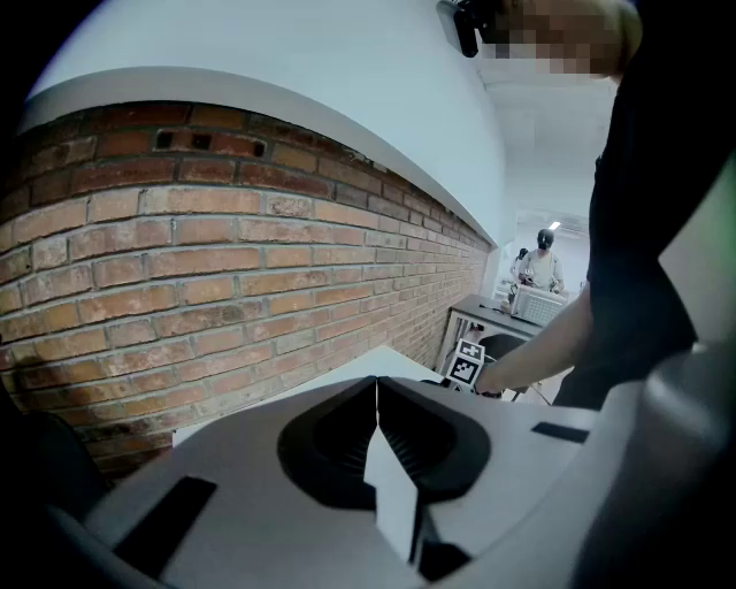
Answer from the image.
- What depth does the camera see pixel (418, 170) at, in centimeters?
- 45.6cm.
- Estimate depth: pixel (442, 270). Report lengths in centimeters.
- 108.5cm.
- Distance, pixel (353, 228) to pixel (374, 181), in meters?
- 0.178m.
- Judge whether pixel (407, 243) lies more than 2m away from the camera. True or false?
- False.
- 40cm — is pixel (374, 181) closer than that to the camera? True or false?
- False.
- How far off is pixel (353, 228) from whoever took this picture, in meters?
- 0.504m.
